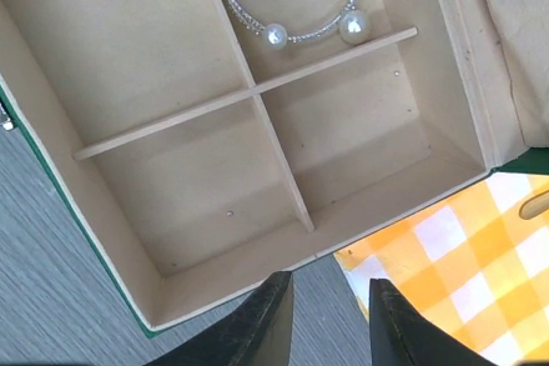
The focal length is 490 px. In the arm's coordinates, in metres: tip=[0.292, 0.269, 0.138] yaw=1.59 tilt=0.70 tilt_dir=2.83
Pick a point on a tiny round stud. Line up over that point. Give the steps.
Tiny round stud: pixel (353, 26)
Going straight down, the gripper lands at: (274, 216)
Error right in the image ≈ 0.039 m
Error up in the image ≈ 0.093 m
Image right, in the arm's axes = (cos(yaw), sin(yaw)) = (cos(1.59), sin(1.59)) = (-0.019, 1.000)
Image up, in the arm's axes = (-sin(yaw), cos(yaw)) = (-1.000, -0.019)
Move = error right × image right + error up × image up = 0.039 × (-0.019, 1.000) + 0.093 × (-1.000, -0.019) = (-0.094, 0.037) m
New position = tip + move = (0.292, 0.269) + (-0.094, 0.037) = (0.198, 0.306) m
Distance to move = √((-0.094)² + 0.037²) = 0.101 m
Lined up already (within 0.02 m)? 0.101 ≥ 0.02, so no
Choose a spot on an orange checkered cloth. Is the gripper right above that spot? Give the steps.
Orange checkered cloth: pixel (519, 289)
Going straight down, the gripper lands at: (274, 216)
Error right in the image ≈ 0.158 m
Error up in the image ≈ -0.055 m
Image right, in the arm's axes = (cos(yaw), sin(yaw)) = (cos(1.59), sin(1.59)) = (-0.019, 1.000)
Image up, in the arm's axes = (-sin(yaw), cos(yaw)) = (-1.000, -0.019)
Move = error right × image right + error up × image up = 0.158 × (-0.019, 1.000) + (-0.055) × (-1.000, -0.019) = (0.052, 0.159) m
New position = tip + move = (0.292, 0.269) + (0.052, 0.159) = (0.344, 0.428) m
Distance to move = √(0.052² + 0.159²) = 0.167 m
Lined up (within 0.02 m)? 0.167 ≥ 0.02, so no
